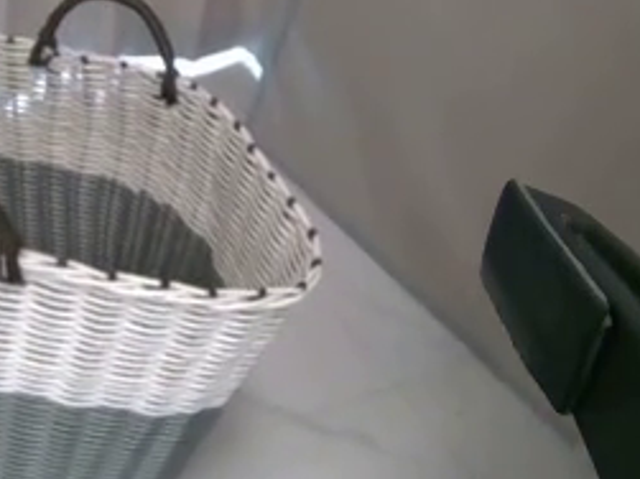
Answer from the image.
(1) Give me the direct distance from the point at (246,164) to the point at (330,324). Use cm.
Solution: 52.8
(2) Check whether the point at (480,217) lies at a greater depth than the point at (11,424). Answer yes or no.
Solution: yes
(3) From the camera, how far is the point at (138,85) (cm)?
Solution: 76.1
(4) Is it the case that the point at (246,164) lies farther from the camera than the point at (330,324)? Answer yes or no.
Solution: no
